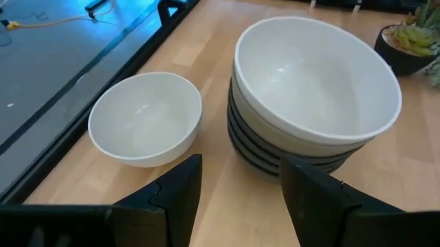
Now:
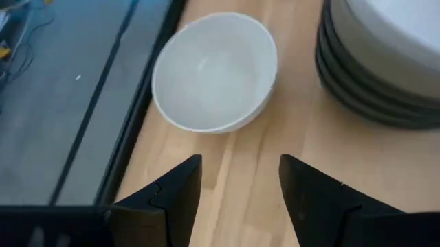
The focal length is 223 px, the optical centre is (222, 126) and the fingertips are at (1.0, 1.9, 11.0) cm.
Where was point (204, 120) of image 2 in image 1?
[131, 153]
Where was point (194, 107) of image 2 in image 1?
[124, 141]
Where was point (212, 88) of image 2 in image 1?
[145, 129]
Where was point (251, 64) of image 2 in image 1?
[182, 117]
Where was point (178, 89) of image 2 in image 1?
[114, 123]
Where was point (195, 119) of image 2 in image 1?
[122, 150]
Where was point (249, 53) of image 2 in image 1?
[182, 108]
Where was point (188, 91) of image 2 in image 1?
[123, 126]
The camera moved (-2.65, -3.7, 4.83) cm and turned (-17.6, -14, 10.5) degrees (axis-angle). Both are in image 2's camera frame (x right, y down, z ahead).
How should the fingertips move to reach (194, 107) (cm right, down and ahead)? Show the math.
Match in image 1: (124, 141)
Lens distortion: small
Corrected for the turn = (124, 141) rotated by (17.6, 14, -10.5) degrees = (181, 85)
Disparity in y = 85 − 107 = -22 px
Pixels from centre = 85 − 126 = -41 px
Depth = (focal length × move down − pixels from centre × move ahead) ÷ disparity = (223 × (-3.7) − (-41) × 4.83) ÷ (-22) = (-825.1 − (-198.03)) ÷ (-22) = -627.07 ÷ (-22) = 28.5 cm
Right of the camera = (x − centre x) × depth ÷ focal length = (194 − 222) × 28.5 ÷ 223 = -3.6 cm
Down from the camera = (y − centre y) × depth ÷ focal length = (107 − 126) × 28.5 ÷ 223 = -2.4 cm
Offset = (right, down, depth) − fingertips = (-3.6, -2.4, 28.5) − (1.0, 1.9, 11.0) = (-4.6, -4.3, 17.5) cm
Is that point where the fingertips would close? no
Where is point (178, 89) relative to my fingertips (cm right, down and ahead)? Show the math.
Match in image 1: (114, 123)
Lens distortion: small
Corrected for the turn = (114, 123) rotated by (17.6, 14, -10.5) degrees = (168, 70)
Disparity in y = 70 − 89 = -19 px
Pixels from centre = 70 − 126 = -56 px
Depth = (focal length × move down − pixels from centre × move ahead) ÷ disparity = (223 × (-3.7) − (-56) × 4.83) ÷ (-19) = (-825.1 − (-270.48)) ÷ (-19) = -554.62 ÷ (-19) = 29.2 cm
Right of the camera = (x − centre x) × depth ÷ focal length = (178 − 222) × 29.2 ÷ 223 = -5.8 cm
Down from the camera = (y − centre y) × depth ÷ focal length = (89 − 126) × 29.2 ÷ 223 = -4.8 cm
Offset = (right, down, depth) − fingertips = (-5.8, -4.8, 29.2) − (1.0, 1.9, 11.0) = (-6.8, -6.7, 18.2) cm
Is that point where the fingertips would close? no
